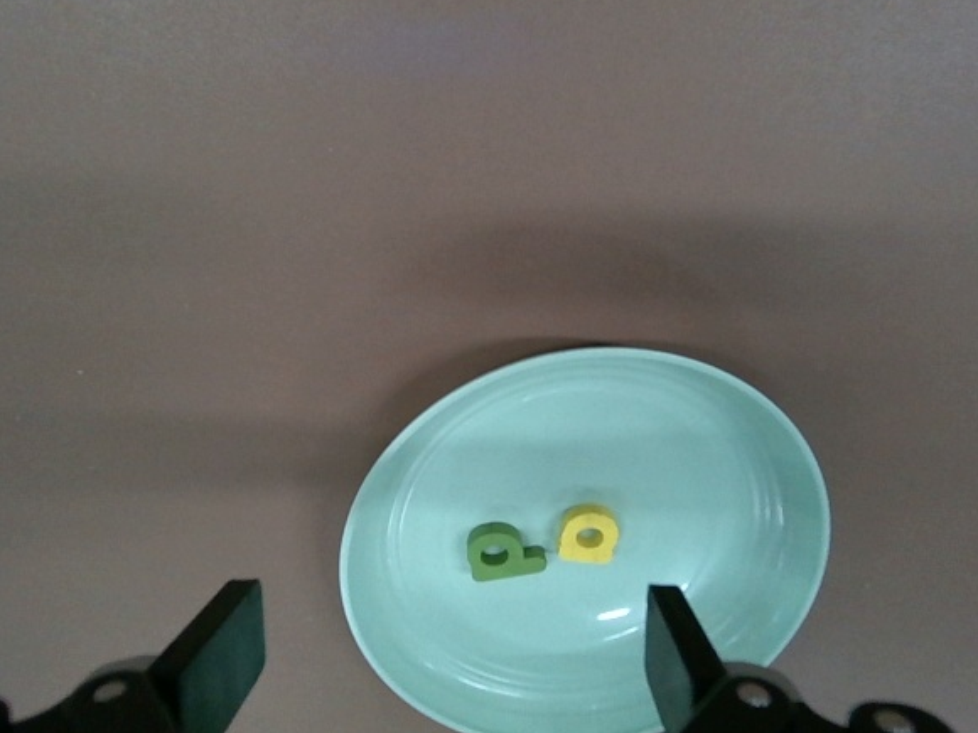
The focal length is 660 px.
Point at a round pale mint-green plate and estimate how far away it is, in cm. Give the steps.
Pixel: (717, 460)
Endpoints: (377, 671), (788, 419)
Apparent size = sqrt((788 - 377)**2 + (671 - 419)**2) = 482 px
Real size ~ 19.5 cm
Depth = focal length * real size / apparent size = 660 * 19.5 / 482 = 26.7 cm
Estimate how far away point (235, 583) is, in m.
0.143
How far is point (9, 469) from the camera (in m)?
0.255
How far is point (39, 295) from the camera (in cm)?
23.1
